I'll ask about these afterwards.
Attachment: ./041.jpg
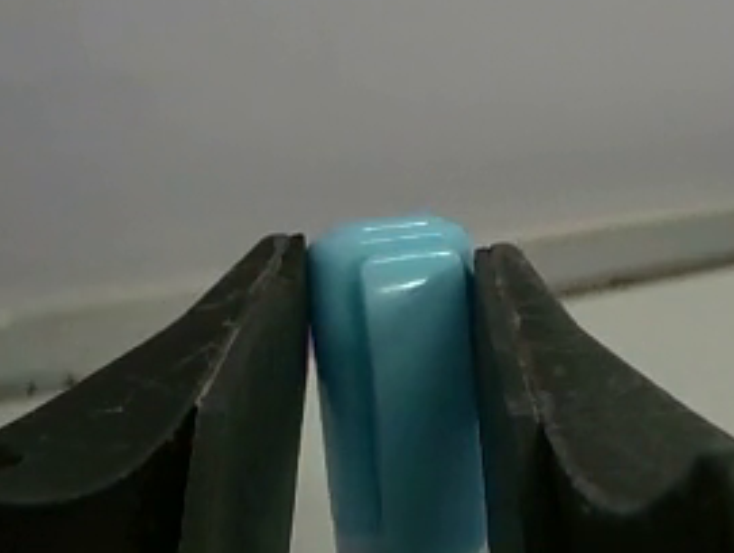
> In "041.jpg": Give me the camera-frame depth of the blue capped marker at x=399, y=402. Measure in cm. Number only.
13.5
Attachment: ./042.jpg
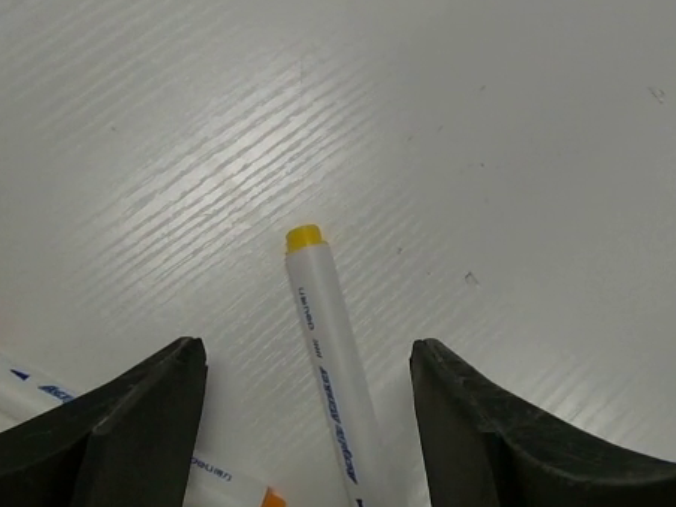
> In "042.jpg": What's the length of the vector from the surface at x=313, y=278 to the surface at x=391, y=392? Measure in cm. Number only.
4.0
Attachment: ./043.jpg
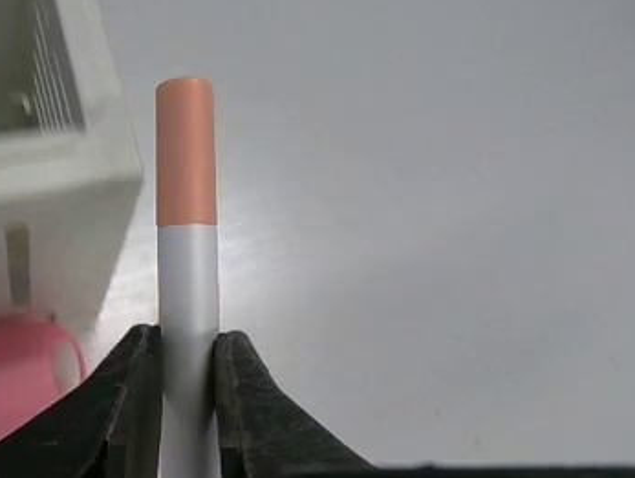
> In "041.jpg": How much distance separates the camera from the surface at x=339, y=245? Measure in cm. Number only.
13.7
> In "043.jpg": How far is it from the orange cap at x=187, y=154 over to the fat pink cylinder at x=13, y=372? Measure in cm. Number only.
12.6
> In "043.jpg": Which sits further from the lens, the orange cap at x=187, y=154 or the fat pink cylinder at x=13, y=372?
fat pink cylinder
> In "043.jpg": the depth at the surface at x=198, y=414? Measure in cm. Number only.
14.6
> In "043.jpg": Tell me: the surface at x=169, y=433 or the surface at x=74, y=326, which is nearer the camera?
surface at x=169, y=433
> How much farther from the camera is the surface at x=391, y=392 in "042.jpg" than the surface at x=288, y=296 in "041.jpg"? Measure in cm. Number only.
4.4
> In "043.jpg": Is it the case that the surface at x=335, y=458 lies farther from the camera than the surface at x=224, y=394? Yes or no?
no
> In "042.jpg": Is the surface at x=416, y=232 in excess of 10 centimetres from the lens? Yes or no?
yes
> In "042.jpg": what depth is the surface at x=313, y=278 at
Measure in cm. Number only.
16.4
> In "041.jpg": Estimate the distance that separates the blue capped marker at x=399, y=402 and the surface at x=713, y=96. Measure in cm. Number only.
31.8
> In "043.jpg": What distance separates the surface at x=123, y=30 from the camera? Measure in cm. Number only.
33.5
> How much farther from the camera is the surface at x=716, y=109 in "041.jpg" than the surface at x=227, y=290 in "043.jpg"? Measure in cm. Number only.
10.9
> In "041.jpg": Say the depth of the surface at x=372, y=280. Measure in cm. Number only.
13.3
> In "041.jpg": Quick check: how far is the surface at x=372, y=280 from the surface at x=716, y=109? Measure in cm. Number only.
32.4
